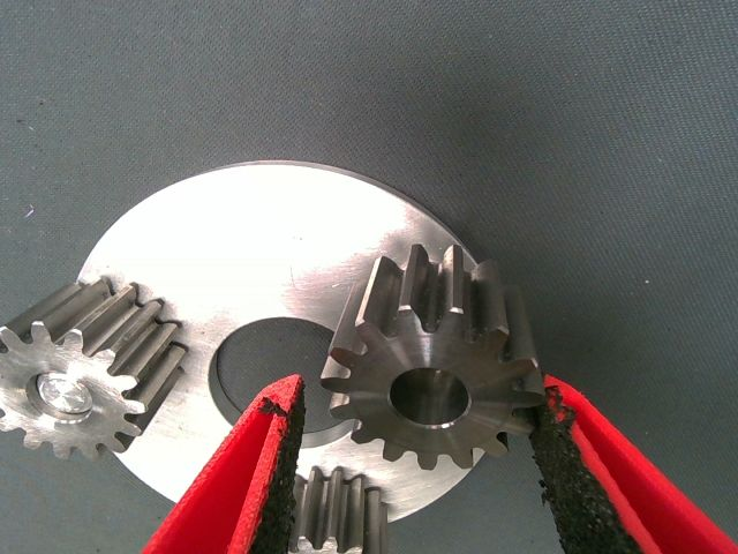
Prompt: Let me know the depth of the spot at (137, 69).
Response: 10.7 centimeters from the camera.

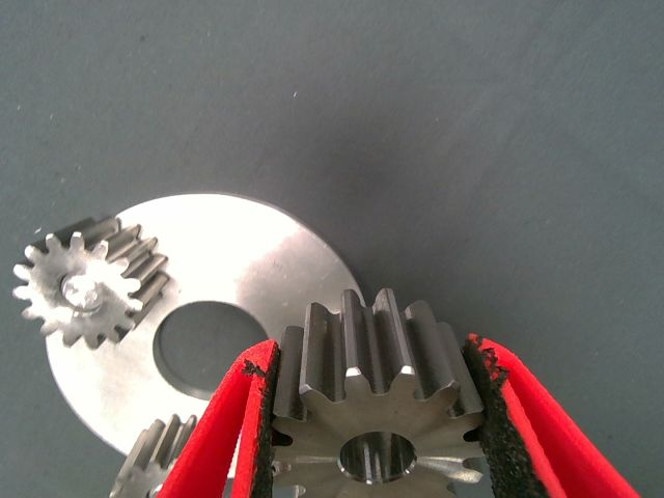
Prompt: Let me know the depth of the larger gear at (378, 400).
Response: 7.5 centimeters from the camera.

